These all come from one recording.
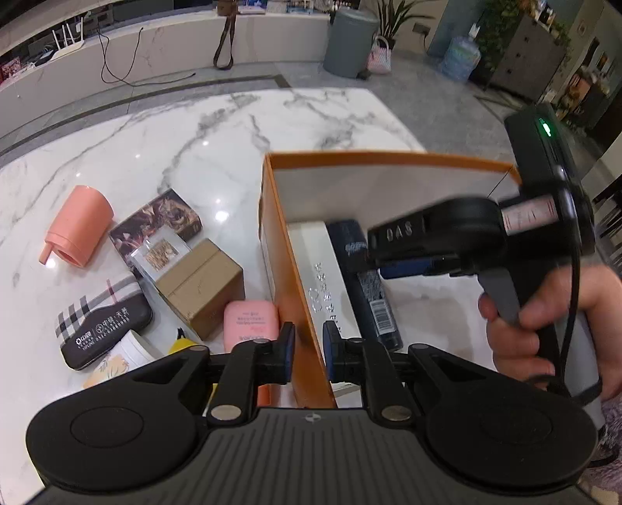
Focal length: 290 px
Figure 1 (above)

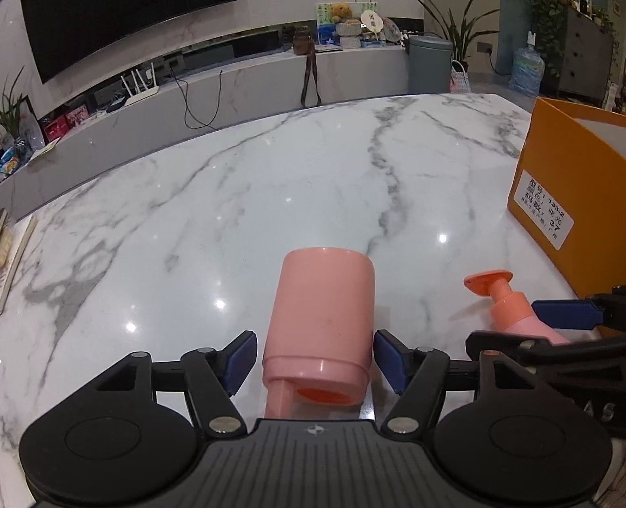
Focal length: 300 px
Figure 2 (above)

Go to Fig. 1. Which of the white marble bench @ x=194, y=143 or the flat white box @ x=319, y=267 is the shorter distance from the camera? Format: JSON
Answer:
{"result": "flat white box"}
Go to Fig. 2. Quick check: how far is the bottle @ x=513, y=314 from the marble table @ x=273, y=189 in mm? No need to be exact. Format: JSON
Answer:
{"result_mm": 245}
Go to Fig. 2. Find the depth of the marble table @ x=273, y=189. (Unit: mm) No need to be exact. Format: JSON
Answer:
{"result_mm": 304}
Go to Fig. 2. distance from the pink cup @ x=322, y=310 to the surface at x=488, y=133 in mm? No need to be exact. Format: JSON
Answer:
{"result_mm": 399}
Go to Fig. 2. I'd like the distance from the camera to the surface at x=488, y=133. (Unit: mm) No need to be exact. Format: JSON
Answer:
{"result_mm": 365}
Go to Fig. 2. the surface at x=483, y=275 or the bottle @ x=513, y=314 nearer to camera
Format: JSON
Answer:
{"result": "bottle @ x=513, y=314"}
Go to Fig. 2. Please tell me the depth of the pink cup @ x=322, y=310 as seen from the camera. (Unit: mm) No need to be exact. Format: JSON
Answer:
{"result_mm": 133}
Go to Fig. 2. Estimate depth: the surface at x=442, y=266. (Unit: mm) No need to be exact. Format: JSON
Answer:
{"result_mm": 214}
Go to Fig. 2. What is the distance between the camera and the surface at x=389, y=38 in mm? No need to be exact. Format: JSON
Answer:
{"result_mm": 1461}
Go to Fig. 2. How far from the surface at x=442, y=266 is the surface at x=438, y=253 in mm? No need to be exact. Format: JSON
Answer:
{"result_mm": 14}
